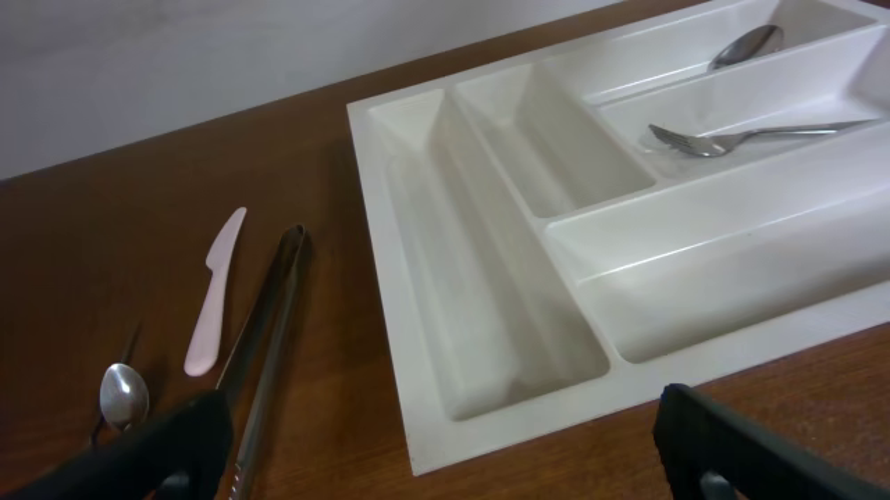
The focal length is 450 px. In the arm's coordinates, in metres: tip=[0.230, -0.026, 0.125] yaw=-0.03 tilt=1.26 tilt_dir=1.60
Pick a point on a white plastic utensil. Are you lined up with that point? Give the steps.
White plastic utensil: pixel (202, 353)
Going straight down, the gripper lands: below the image
Gap right in the image ≈ -0.188 m
Gap up in the image ≈ 0.119 m
Image right, in the arm's axes = (cos(yaw), sin(yaw)) = (cos(-0.03), sin(-0.03)) = (1.000, -0.030)
Image up, in the arm's axes = (-sin(yaw), cos(yaw)) = (0.030, 1.000)
Move = gap right × image right + gap up × image up = -0.188 × (1.000, -0.030) + 0.119 × (0.030, 1.000) = (-0.184, 0.125) m
New position = tip + move = (0.230, -0.026) + (-0.184, 0.125) = (0.046, 0.099) m
Distance to move = √((-0.184)² + 0.125²) = 0.222 m
Lined up (within 0.02 m)? 0.222 ≥ 0.02, so no
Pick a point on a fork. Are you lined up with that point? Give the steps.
Fork: pixel (712, 146)
Going straight down, the gripper lands: below the image
Gap right in the image ≈ 0.184 m
Gap up in the image ≈ 0.259 m
Image right, in the arm's axes = (cos(yaw), sin(yaw)) = (cos(-0.03), sin(-0.03)) = (1.000, -0.030)
Image up, in the arm's axes = (-sin(yaw), cos(yaw)) = (0.030, 1.000)
Move = gap right × image right + gap up × image up = 0.184 × (1.000, -0.030) + 0.259 × (0.030, 1.000) = (0.192, 0.253) m
New position = tip + move = (0.230, -0.026) + (0.192, 0.253) = (0.422, 0.227) m
Distance to move = √(0.192² + 0.253²) = 0.318 m
Lined up (within 0.02 m)? 0.318 ≥ 0.02, so no
